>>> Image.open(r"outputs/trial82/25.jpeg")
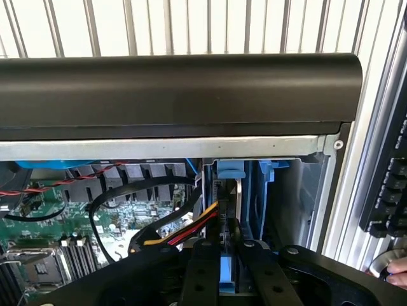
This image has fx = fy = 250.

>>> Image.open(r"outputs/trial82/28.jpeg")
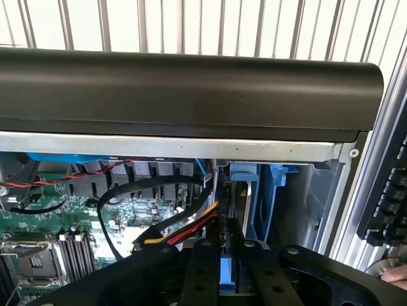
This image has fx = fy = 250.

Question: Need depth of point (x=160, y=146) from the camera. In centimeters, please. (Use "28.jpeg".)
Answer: 13 centimeters or so.

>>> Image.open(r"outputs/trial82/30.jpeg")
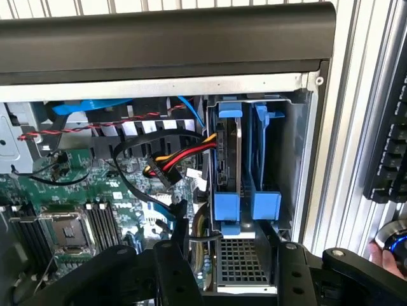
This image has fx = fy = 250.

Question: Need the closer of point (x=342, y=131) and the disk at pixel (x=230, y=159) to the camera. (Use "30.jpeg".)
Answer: It looks like the disk at pixel (x=230, y=159) is nearer.

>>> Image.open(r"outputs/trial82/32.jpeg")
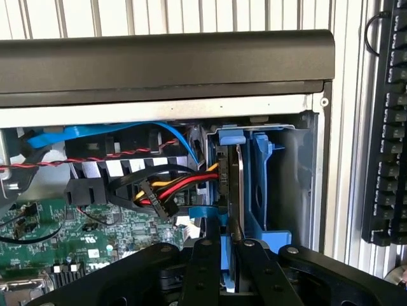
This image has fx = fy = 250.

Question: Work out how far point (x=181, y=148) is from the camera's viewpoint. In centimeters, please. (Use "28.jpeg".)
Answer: Somewhere near 13 centimeters.

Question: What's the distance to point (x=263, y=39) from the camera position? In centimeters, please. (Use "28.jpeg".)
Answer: About 26 centimeters from the camera.

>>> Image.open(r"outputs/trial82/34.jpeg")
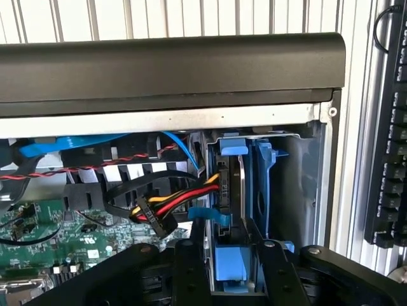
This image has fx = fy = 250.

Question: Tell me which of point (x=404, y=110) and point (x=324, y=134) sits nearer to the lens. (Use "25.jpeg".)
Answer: Point (x=324, y=134), by the look of it.

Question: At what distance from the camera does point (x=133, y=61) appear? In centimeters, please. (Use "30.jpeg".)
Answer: That's 15 centimeters.

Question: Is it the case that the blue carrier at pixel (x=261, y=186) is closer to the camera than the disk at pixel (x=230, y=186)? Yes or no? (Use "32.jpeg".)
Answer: No

